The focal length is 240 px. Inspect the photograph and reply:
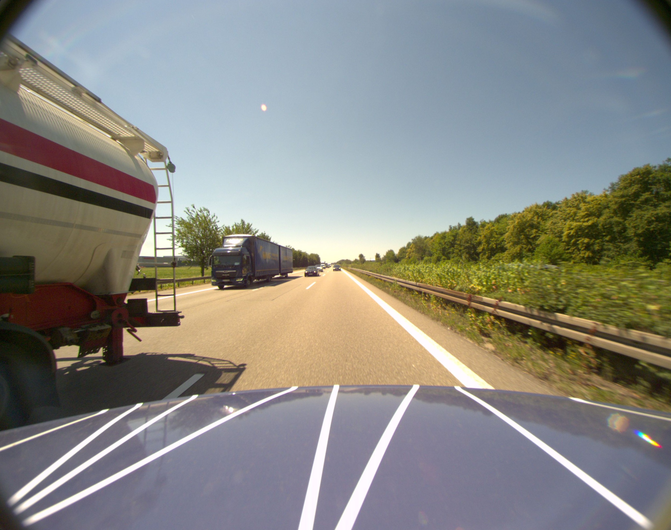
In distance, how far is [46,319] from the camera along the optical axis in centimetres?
273

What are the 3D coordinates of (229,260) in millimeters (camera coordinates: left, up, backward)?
(8162, 550, -17871)

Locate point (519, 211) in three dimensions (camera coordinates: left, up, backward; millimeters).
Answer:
(-43487, 13346, -56044)

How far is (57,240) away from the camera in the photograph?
244 cm

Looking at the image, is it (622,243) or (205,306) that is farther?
(622,243)

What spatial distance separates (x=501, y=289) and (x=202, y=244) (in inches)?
1378

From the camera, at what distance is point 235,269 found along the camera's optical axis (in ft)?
53.9

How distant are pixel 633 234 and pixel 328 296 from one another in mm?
41861

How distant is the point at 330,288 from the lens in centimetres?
1618

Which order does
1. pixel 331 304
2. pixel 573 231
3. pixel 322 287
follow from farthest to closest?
1. pixel 573 231
2. pixel 322 287
3. pixel 331 304

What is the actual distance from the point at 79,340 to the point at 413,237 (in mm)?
78511

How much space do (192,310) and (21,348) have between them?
292 inches

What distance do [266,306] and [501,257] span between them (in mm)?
57463

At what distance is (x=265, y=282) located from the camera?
76.9 feet

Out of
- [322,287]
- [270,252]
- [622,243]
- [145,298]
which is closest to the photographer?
[145,298]

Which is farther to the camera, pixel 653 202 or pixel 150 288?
pixel 653 202

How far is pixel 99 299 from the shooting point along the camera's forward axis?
340 centimetres

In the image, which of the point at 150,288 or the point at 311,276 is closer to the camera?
the point at 150,288

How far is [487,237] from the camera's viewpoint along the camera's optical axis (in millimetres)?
58882

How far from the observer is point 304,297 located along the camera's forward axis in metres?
11.9

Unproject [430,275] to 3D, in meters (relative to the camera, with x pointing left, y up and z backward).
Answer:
(-3.36, -0.27, -8.45)

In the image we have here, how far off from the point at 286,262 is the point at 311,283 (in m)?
10.2

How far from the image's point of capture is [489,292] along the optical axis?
17.1 ft
